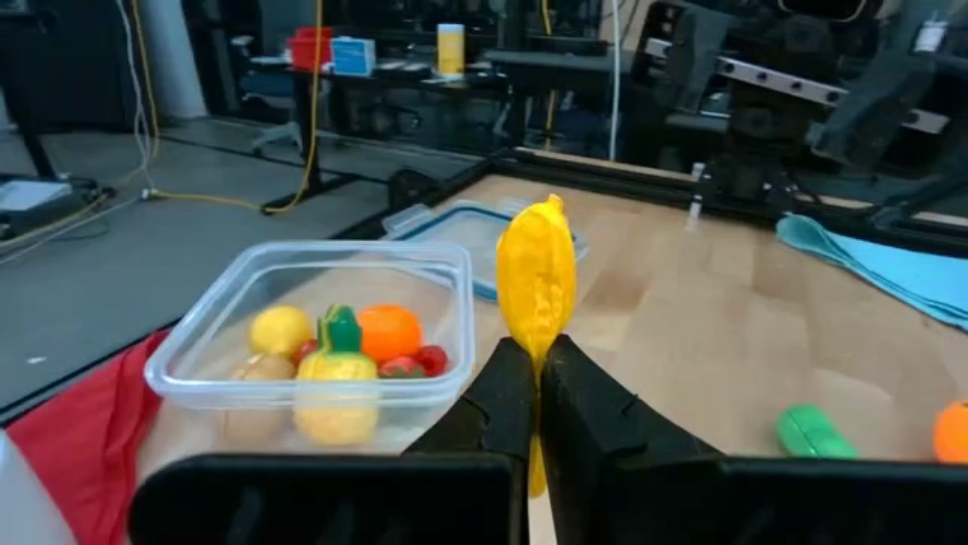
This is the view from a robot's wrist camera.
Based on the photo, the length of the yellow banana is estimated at 33 mm.
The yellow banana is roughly 15 mm across.
